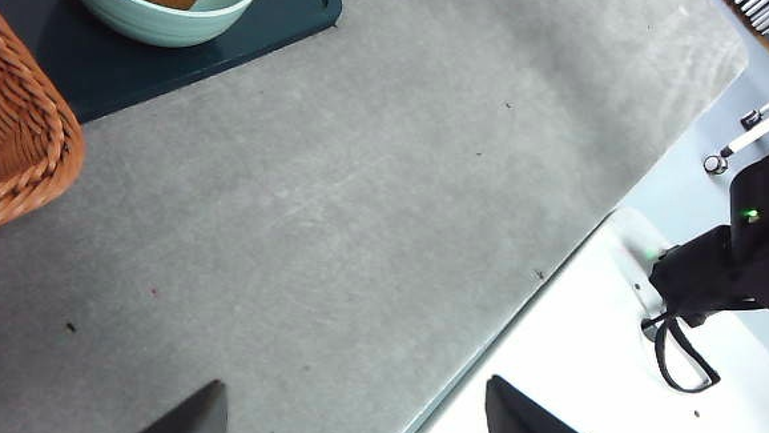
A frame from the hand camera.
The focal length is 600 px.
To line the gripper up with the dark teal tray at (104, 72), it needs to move 152 millimetres to the left.
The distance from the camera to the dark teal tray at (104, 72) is 360 millimetres.
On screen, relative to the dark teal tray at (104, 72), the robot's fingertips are lower.
